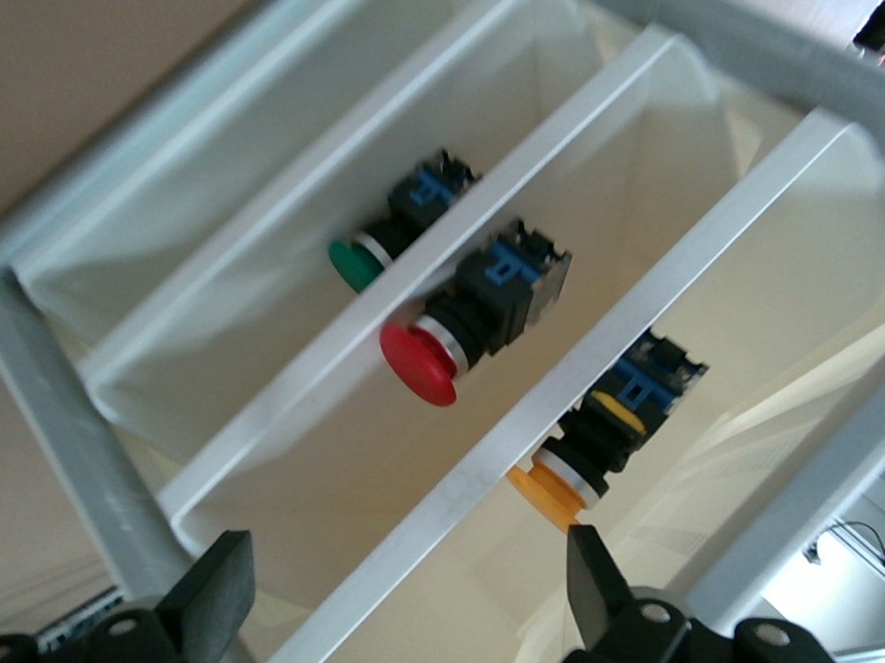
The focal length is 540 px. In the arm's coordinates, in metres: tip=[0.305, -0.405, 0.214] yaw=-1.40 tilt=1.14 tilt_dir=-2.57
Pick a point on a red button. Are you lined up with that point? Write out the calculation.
Red button: pixel (465, 333)
Where the gripper would land if lowered vertically: (202, 275)
Gap right in the picture ≈ 0.061 m
Gap up in the picture ≈ -0.003 m
Picture right, in the arm's axes = (cos(yaw), sin(yaw)) = (cos(-1.40), sin(-1.40)) = (0.170, -0.985)
Picture up, in the arm's axes = (-sin(yaw), cos(yaw)) = (0.985, 0.170)
Move = gap right · picture right + gap up · picture up = 0.061 · (0.170, -0.985) + (-0.003) · (0.985, 0.170) = (0.007, -0.061) m
Goal = tip + move = (0.305, -0.405) + (0.007, -0.061) = (0.312, -0.466) m
Distance to move = √(0.007² + (-0.061)²) = 0.061 m
Lined up (within 0.02 m)? 0.061 ≥ 0.02, so no
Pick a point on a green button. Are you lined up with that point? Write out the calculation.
Green button: pixel (389, 236)
Where the gripper would land if lowered vertically: (202, 275)
Gap right in the picture ≈ 0.078 m
Gap up in the picture ≈ -0.026 m, after correcting for the viewing angle (in raw pixels, the point is above the landing spot)
Picture right, in the arm's axes = (cos(yaw), sin(yaw)) = (cos(-1.40), sin(-1.40)) = (0.170, -0.985)
Picture up, in the arm's axes = (-sin(yaw), cos(yaw)) = (0.985, 0.170)
Move = gap right · picture right + gap up · picture up = 0.078 · (0.170, -0.985) + (-0.026) · (0.985, 0.170) = (-0.012, -0.081) m
Goal = tip + move = (0.305, -0.405) + (-0.012, -0.081) = (0.293, -0.486) m
Distance to move = √((-0.012)² + (-0.081)²) = 0.082 m
Lined up (within 0.02 m)? 0.082 ≥ 0.02, so no
